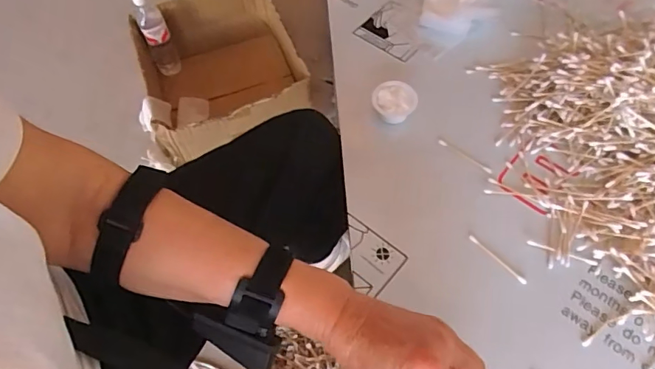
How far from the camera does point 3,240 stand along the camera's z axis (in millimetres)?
223

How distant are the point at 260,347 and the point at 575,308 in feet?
1.026

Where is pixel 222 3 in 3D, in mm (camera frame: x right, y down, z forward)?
(-276, -475, 1223)

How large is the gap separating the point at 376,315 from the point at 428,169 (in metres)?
0.246

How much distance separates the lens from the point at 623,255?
465mm

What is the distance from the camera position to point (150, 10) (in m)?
1.151

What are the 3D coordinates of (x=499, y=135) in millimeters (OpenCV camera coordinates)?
(206, -59, 557)

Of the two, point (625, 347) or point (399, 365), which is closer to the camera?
point (399, 365)

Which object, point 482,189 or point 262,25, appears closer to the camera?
point 482,189

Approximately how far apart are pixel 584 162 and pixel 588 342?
201 mm

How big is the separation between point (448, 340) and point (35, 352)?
9.73 inches

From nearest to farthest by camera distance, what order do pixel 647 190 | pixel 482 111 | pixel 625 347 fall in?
pixel 625 347, pixel 647 190, pixel 482 111

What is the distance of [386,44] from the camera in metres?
0.646

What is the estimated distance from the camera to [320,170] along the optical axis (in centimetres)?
53.7

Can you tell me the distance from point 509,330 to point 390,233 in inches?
5.87

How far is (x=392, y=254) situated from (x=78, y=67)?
4.316ft

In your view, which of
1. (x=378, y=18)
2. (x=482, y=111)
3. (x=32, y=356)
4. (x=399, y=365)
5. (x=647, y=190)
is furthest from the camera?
(x=378, y=18)

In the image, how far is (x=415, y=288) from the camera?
0.478 metres

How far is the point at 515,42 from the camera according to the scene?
642mm

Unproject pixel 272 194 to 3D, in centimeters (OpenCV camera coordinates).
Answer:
(-6.2, 1.1, 52.3)

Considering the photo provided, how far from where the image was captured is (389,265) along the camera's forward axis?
1.604 feet

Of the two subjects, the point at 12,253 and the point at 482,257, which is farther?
the point at 482,257

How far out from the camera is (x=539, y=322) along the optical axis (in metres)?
0.452
